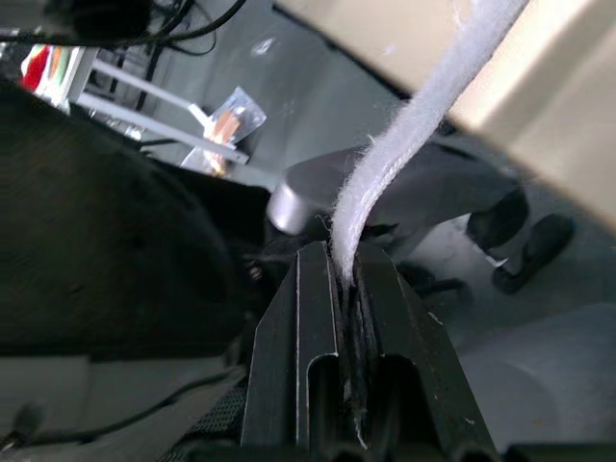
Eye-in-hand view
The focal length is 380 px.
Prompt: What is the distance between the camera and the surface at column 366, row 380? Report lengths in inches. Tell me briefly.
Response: Maybe 2.7 in.

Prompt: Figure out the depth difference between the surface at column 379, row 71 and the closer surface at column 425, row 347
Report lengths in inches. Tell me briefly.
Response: Close to 4.5 in.

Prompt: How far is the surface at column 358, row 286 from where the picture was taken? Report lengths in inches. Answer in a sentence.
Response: I'd estimate 3.1 in.

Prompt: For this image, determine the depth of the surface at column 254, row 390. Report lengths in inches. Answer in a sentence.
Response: It's 2.4 in away.

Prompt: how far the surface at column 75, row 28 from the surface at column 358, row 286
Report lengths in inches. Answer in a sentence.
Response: That's roughly 11.3 in.

